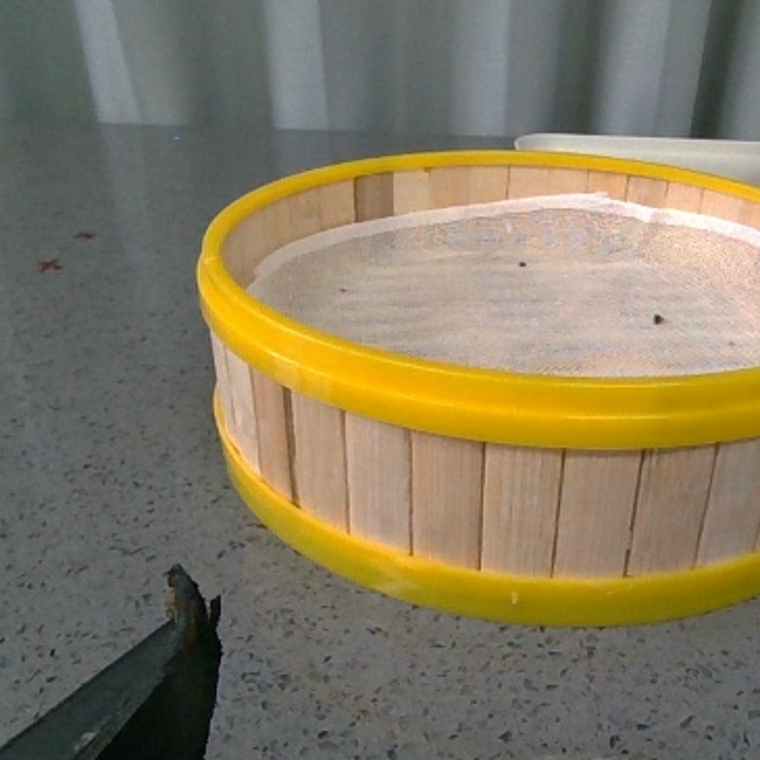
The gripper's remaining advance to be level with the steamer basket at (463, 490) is 3.4 in.
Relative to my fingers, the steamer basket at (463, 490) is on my left.
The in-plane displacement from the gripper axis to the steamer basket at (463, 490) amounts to 0.5 in left and 1.3 in down.
